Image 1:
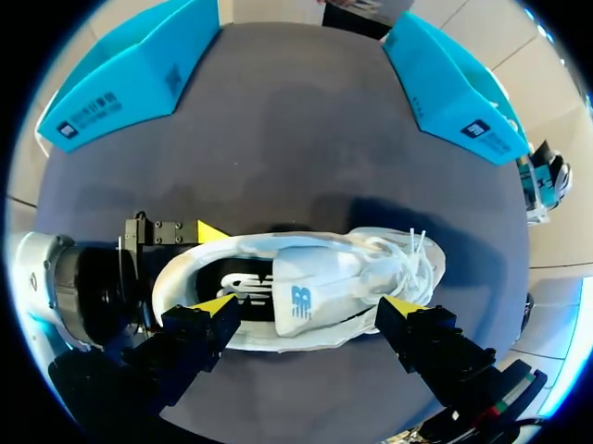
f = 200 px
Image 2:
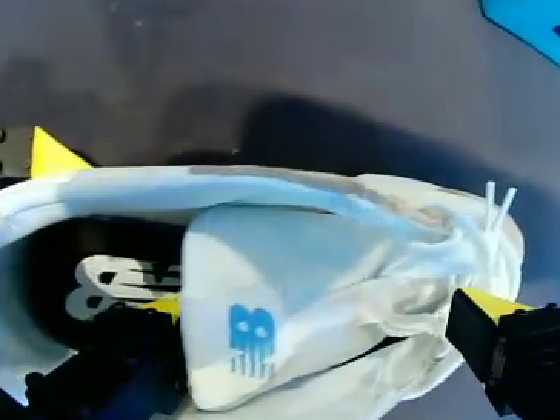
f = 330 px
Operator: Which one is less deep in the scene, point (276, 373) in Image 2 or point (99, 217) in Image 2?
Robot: Point (276, 373) in Image 2
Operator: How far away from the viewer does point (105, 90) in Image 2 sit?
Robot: 150 millimeters
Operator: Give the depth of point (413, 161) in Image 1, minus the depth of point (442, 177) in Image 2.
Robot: 52 millimeters
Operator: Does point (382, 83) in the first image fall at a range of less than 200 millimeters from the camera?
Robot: No
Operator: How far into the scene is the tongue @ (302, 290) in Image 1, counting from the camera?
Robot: 122 millimeters
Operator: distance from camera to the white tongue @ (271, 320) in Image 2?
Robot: 85 millimeters
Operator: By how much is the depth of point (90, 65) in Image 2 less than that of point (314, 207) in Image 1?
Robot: 78 millimeters
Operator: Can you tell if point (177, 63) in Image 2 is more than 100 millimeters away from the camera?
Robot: Yes
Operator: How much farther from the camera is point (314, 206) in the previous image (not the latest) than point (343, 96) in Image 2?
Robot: 35 millimeters
